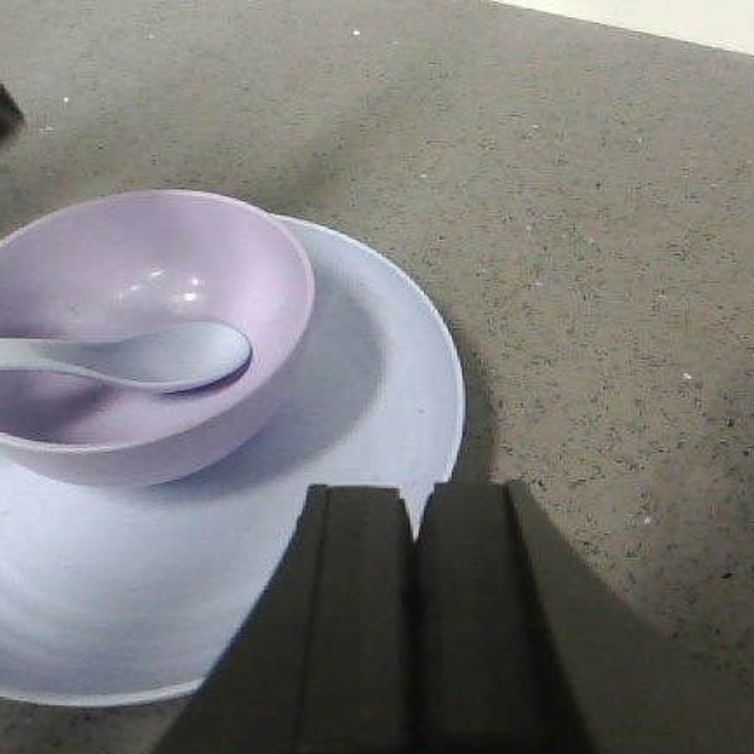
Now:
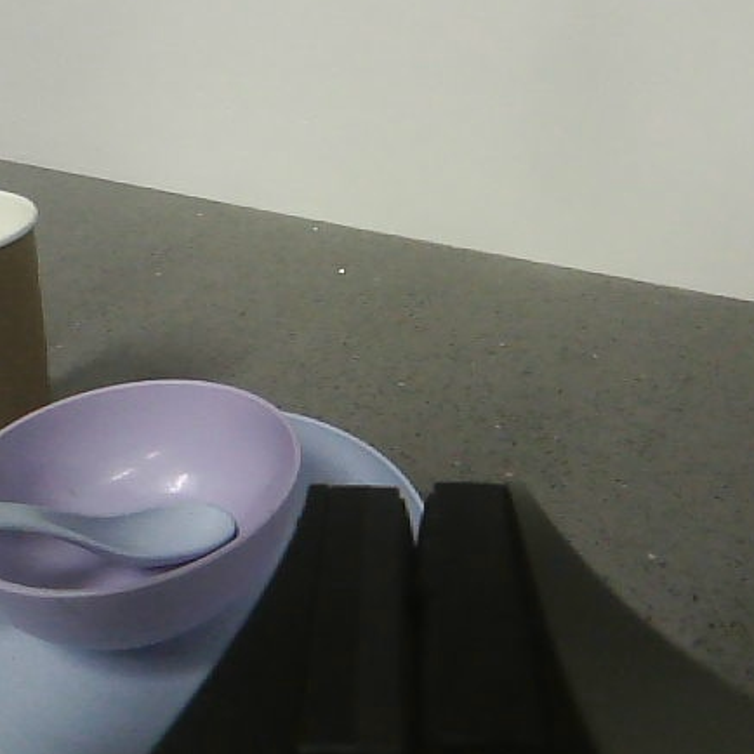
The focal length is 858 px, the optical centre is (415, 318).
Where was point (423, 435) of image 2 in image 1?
[447, 237]
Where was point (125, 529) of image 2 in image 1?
[134, 355]
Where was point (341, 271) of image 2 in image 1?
[355, 33]
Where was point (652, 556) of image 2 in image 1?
[687, 377]
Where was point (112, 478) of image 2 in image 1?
[116, 296]
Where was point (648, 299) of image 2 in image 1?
[703, 67]
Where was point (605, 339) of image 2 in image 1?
[651, 119]
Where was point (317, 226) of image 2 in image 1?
out of view
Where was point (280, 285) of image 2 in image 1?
[288, 52]
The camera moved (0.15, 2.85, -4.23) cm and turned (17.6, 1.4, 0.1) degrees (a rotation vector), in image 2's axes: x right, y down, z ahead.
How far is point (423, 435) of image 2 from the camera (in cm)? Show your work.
In image 1: (447, 237)
Lens distortion: small
With the camera's turn undone = (447, 237) rotated by (-17.6, -1.4, -0.1) degrees = (426, 504)
Shift in y = 504 − 435 = 69 px
Pixels from centre = 504 − 318 = 186 px
Depth = (focal length × move down − pixels from centre × move ahead) ÷ shift = (858 × 2.85 − 186 × (-4.23)) ÷ 69 = (2445.3 − (-786.78)) ÷ 69 = 3232.08 ÷ 69 = 46.8 cm
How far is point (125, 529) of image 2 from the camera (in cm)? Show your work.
In image 1: (134, 355)
Lens distortion: small
With the camera's turn undone = (134, 355) rotated by (-17.6, -1.4, -0.1) degrees = (92, 634)
Shift in y = 634 − 529 = 105 px
Pixels from centre = 634 − 318 = 316 px
Depth = (focal length × move down − pixels from centre × move ahead) ÷ shift = (858 × 2.85 − 316 × (-4.23)) ÷ 105 = (2445.3 − (-1336.68)) ÷ 105 = 3781.98 ÷ 105 = 36.0 cm
